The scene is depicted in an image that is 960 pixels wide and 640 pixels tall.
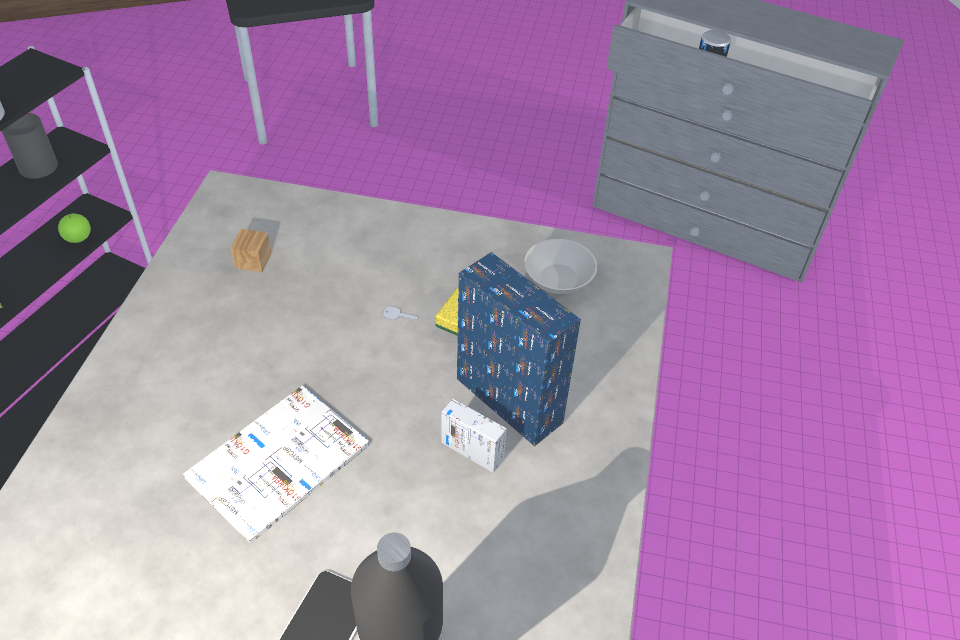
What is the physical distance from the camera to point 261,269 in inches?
57.69

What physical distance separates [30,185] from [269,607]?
50.43 inches

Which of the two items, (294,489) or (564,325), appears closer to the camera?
(564,325)

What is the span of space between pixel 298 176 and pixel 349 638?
2.10 m

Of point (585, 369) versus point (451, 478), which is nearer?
point (451, 478)

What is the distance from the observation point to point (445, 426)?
1226 mm

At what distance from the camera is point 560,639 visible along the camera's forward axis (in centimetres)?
108.2

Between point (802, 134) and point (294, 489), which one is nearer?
point (294, 489)

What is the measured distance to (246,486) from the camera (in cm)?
119.5

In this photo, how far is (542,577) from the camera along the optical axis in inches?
44.64

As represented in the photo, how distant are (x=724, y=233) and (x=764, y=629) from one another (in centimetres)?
117.6

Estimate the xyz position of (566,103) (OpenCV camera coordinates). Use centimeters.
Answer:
(30.9, -77.3, 326.0)

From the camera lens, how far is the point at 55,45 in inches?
134.14

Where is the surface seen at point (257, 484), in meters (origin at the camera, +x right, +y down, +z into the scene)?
(-0.292, 0.216, 1.198)

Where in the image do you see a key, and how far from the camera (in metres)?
(396, 314), 1.415 metres

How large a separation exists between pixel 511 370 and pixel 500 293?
113mm

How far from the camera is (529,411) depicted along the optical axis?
122.1 centimetres

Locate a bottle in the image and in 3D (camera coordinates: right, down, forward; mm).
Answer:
[398, 593], at (-74, 249, 830)

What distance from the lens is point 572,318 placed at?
1124 mm
